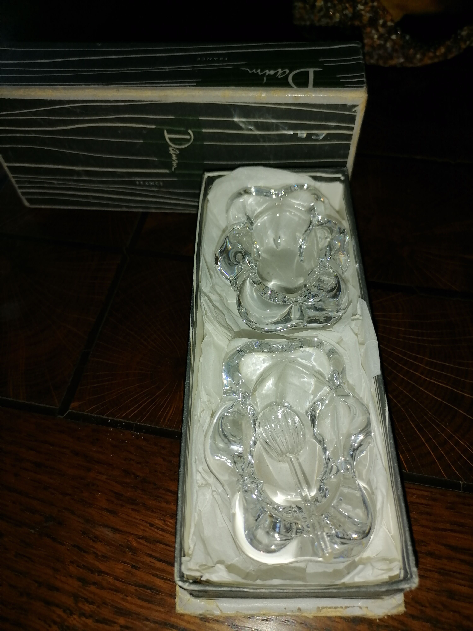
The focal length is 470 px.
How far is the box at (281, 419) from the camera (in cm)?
23.8
